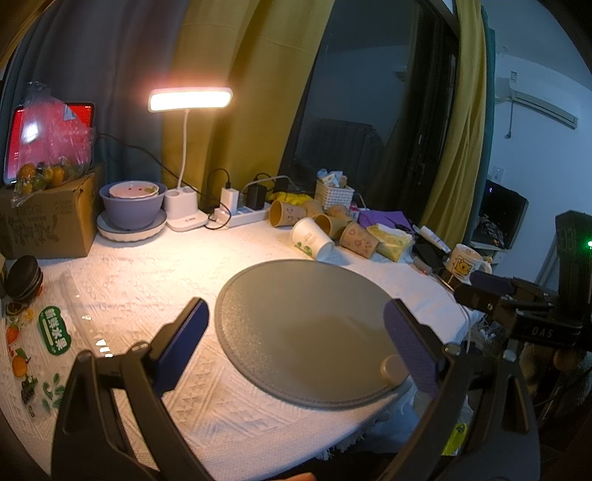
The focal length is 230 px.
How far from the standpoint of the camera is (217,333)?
0.848ft

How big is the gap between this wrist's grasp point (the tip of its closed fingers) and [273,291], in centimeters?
23.5

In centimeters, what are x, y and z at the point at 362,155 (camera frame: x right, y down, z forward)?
(23.4, -30.1, 72.7)

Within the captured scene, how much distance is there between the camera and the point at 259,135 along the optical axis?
505 millimetres

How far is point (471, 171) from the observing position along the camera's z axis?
0.64 m

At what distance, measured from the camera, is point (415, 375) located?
7.4cm

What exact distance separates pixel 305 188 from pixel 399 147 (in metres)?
0.43

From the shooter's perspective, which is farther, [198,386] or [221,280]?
[221,280]

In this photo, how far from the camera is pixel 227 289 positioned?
34.0 cm

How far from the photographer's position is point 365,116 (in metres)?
0.64

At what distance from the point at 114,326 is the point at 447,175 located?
101.8 centimetres

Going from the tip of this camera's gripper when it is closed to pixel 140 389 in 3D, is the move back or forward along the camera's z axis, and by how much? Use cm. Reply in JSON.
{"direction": "back", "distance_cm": 8.3}

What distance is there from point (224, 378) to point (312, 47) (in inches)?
23.98

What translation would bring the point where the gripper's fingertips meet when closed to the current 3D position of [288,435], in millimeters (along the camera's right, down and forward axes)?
(-7, 153, 31)

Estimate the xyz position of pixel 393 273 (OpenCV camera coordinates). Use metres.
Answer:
(0.234, 0.076, 0.506)

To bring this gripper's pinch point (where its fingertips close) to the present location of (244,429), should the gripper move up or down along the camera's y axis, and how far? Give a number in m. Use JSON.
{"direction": "down", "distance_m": 0.145}

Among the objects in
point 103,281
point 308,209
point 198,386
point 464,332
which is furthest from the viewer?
point 308,209

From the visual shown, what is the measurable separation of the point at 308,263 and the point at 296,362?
0.799 feet

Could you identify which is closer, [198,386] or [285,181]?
[198,386]

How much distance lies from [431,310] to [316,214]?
376mm

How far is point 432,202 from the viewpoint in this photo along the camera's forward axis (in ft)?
2.63

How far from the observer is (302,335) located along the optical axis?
0.942 ft

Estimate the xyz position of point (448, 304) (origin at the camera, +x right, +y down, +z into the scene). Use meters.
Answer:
(0.364, 0.147, 0.435)

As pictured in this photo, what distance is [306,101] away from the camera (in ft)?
1.73

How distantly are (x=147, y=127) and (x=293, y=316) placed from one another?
48.9 cm

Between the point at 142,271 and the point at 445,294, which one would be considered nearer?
the point at 142,271

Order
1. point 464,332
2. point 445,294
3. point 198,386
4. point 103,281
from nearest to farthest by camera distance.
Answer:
point 198,386 → point 103,281 → point 464,332 → point 445,294
